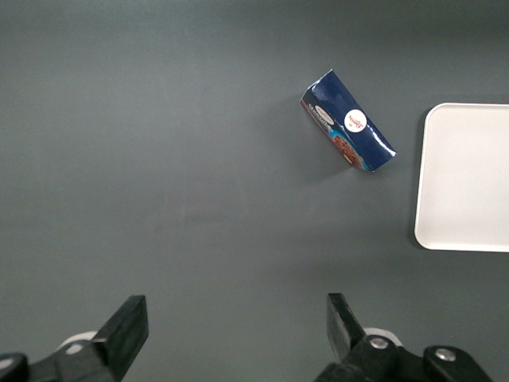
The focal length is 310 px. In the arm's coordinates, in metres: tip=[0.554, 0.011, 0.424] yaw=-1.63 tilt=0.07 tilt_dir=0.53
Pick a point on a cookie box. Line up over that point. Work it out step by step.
Cookie box: pixel (348, 121)
Where the gripper would land: (257, 199)
Error right in the picture ≈ 0.137 m
Error up in the picture ≈ 0.126 m
Picture right, in the arm's axes = (cos(yaw), sin(yaw)) = (cos(-1.63), sin(-1.63)) = (-0.059, -0.998)
Picture up, in the arm's axes = (-sin(yaw), cos(yaw)) = (0.998, -0.059)
Move = error right × picture right + error up × picture up = 0.137 × (-0.059, -0.998) + 0.126 × (0.998, -0.059) = (0.118, -0.144) m
New position = tip + move = (0.554, 0.011) + (0.118, -0.144) = (0.672, -0.133) m
Distance to move = √(0.118² + (-0.144)²) = 0.186 m
Already lined up (within 0.02 m)? 0.186 ≥ 0.02, so no
